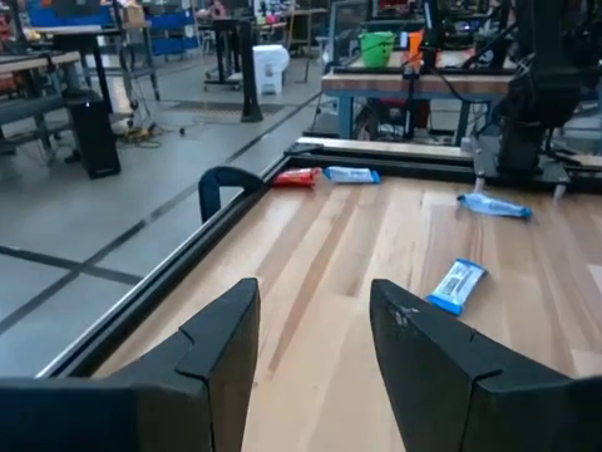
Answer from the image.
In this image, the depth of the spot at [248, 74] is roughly 15 ft.
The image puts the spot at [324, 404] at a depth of 1 ft.
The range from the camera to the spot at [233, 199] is 2 ft.
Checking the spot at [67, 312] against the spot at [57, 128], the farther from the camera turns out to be the spot at [57, 128].
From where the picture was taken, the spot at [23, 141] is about 11 ft away.
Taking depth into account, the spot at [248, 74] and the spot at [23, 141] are 8 ft apart.
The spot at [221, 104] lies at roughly 17 ft from the camera.
